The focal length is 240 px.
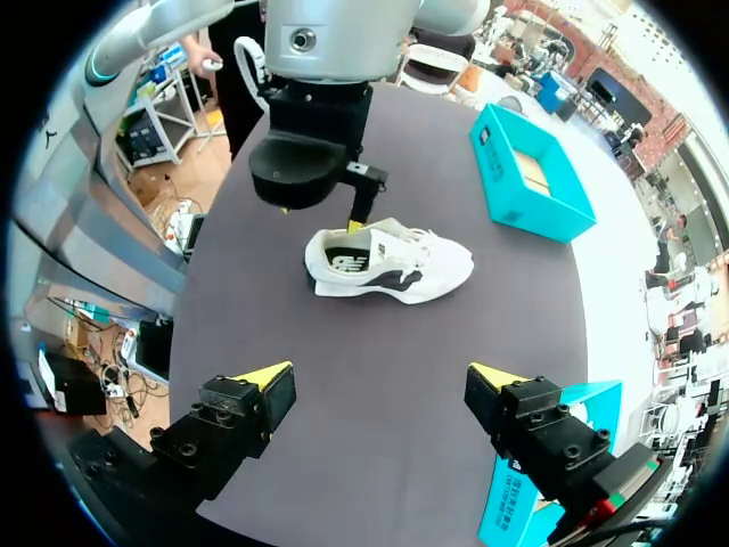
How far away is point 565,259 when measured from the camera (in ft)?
1.777

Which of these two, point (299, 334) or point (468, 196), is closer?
point (299, 334)

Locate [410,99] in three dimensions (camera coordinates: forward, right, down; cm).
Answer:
(66.2, 10.2, -63.1)

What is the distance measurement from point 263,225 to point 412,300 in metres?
0.319

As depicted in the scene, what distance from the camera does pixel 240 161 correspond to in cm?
46.5

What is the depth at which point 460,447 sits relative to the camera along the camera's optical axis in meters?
0.346

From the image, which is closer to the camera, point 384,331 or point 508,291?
point 384,331

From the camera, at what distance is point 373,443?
1.084ft

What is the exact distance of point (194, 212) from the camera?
1167mm

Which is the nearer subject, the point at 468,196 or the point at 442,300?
the point at 442,300

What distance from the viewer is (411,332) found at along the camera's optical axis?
1.327ft

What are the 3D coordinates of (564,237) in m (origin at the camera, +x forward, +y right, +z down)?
(0.528, 0.519, -0.120)

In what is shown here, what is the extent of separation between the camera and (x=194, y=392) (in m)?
0.295

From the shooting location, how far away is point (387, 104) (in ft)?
2.054

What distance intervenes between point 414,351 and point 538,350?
0.297m

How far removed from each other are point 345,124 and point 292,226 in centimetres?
32.4

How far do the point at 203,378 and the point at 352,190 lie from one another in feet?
1.552
